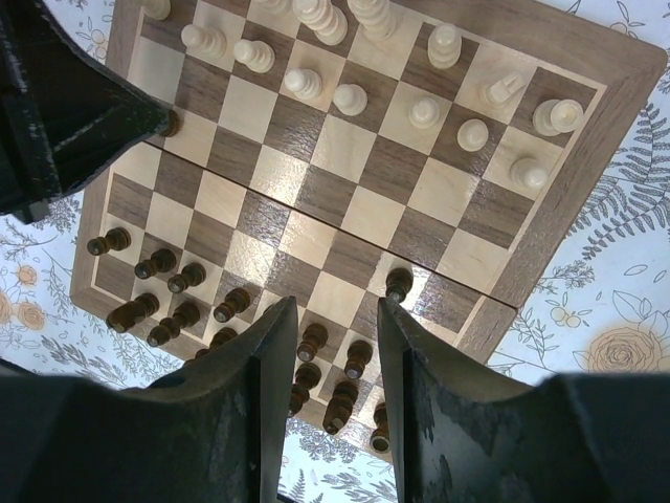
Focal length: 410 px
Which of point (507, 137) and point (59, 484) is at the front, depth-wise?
Point (59, 484)
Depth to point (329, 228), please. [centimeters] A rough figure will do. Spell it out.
Twenty-five centimetres
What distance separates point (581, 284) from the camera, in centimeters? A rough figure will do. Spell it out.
Twenty-five centimetres
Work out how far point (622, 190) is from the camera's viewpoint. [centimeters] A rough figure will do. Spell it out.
Twenty-three centimetres
